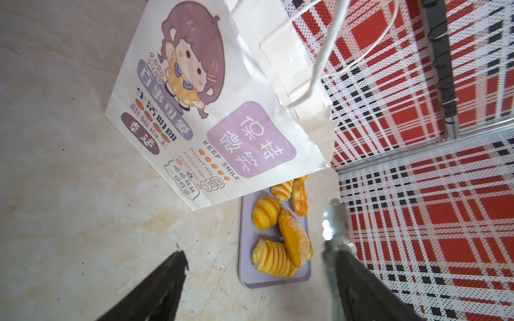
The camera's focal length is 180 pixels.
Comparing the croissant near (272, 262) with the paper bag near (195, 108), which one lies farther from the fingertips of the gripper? croissant
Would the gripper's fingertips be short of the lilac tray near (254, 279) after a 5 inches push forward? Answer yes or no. Yes.
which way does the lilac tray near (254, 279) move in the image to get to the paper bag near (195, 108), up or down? up
